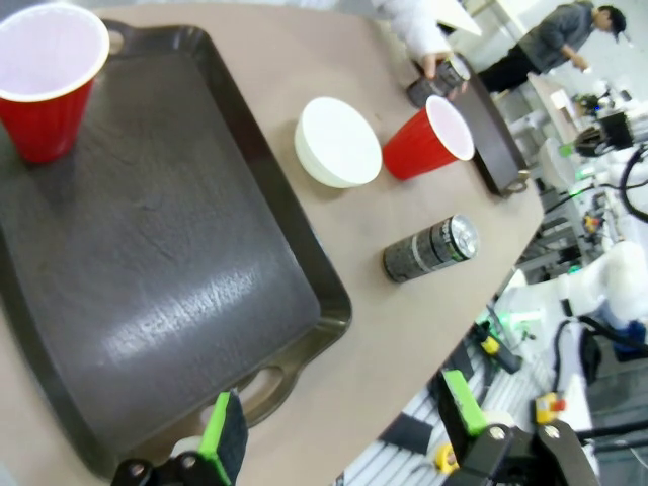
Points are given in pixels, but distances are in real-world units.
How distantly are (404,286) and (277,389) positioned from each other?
0.772ft

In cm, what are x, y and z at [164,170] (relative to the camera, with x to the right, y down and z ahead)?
(-14.7, -7.2, 31.4)

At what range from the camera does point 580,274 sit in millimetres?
780

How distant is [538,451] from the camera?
79mm

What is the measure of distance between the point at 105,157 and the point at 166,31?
172 millimetres

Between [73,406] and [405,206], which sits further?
[405,206]

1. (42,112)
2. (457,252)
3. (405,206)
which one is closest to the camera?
(42,112)

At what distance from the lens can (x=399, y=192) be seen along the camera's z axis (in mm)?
520

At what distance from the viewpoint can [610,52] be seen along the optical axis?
243.2cm

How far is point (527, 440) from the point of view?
8.4 cm

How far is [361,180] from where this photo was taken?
0.401m

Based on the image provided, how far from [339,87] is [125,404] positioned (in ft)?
1.617

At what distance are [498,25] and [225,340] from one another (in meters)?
3.724

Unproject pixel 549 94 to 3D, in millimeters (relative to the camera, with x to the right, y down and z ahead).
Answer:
(1499, -1023, 1967)

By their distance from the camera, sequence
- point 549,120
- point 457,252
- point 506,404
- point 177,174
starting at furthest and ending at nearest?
point 549,120 → point 506,404 → point 457,252 → point 177,174

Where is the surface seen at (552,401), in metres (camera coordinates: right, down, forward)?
(0.644, 0.430, 0.831)

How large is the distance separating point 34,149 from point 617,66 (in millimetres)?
4231

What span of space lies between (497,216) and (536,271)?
2534 millimetres

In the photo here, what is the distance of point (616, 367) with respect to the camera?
9.894 ft

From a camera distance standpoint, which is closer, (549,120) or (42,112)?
(42,112)

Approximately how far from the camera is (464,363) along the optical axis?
0.702 m

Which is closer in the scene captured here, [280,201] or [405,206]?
[280,201]

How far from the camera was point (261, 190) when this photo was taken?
373 mm
